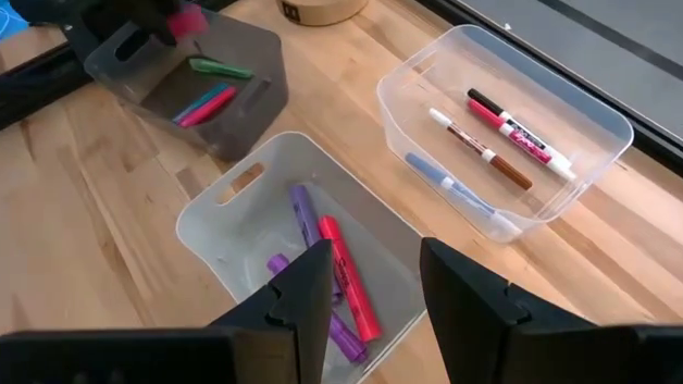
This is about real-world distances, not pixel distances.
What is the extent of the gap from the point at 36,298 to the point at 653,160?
655 mm

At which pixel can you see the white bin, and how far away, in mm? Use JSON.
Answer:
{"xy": [227, 231], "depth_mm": 354}

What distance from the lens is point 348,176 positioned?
0.303 m

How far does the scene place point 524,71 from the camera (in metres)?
0.367

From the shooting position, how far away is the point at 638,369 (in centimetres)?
3.6

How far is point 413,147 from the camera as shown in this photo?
0.347 metres

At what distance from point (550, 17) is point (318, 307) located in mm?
1768

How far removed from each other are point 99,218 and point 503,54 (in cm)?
47.5

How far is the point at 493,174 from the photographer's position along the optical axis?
374 millimetres

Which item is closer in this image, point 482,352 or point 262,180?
point 482,352

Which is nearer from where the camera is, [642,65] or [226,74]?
[226,74]

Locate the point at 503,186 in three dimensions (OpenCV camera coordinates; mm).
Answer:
(169, -6, 367)

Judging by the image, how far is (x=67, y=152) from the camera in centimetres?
44.4

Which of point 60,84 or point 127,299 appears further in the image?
point 60,84

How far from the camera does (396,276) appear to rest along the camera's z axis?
1.089ft

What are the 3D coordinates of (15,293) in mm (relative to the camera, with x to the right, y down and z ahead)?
(-336, 104, 367)

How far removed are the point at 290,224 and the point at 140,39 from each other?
30.1cm

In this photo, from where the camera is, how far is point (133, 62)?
17.30 inches
